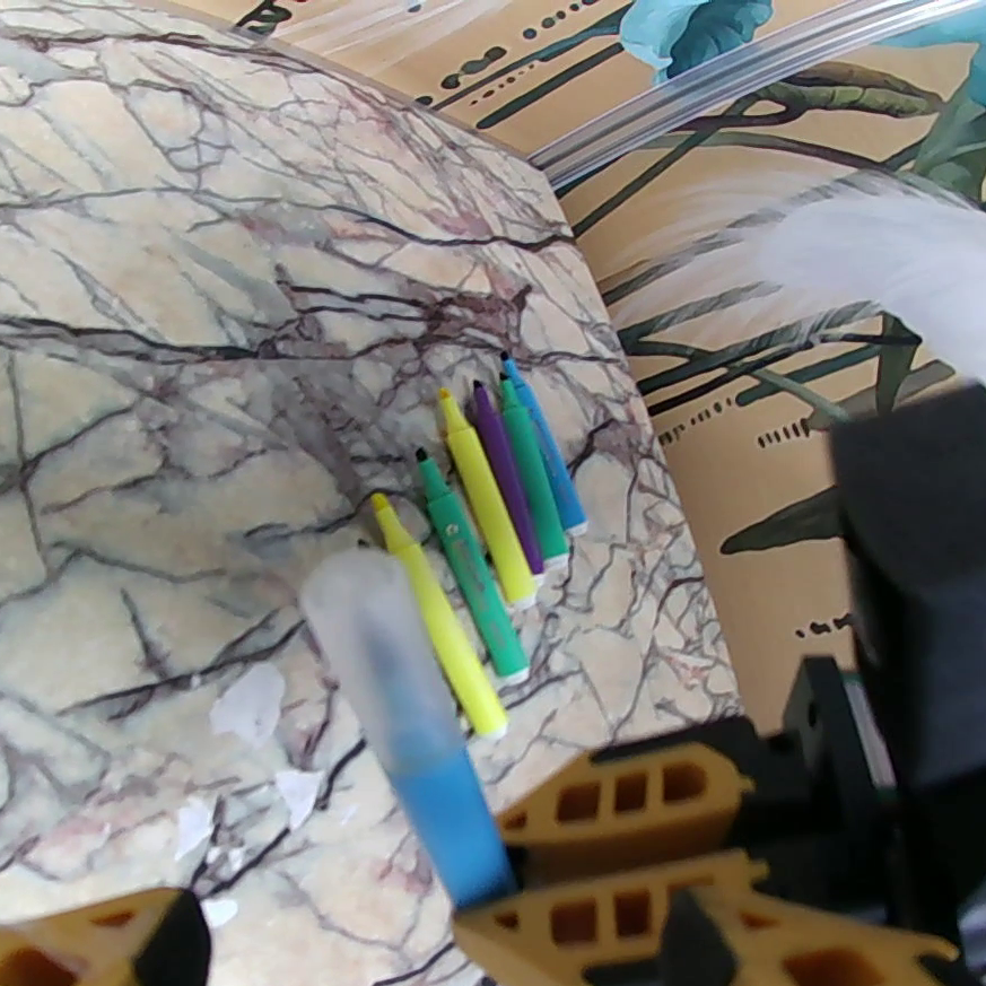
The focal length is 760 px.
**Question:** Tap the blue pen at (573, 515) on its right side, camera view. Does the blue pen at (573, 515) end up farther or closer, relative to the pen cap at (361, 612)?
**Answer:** closer

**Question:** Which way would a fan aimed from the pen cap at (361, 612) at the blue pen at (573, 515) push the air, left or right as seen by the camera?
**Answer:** right

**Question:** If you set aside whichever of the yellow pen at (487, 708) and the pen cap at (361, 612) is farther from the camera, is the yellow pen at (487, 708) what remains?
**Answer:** no

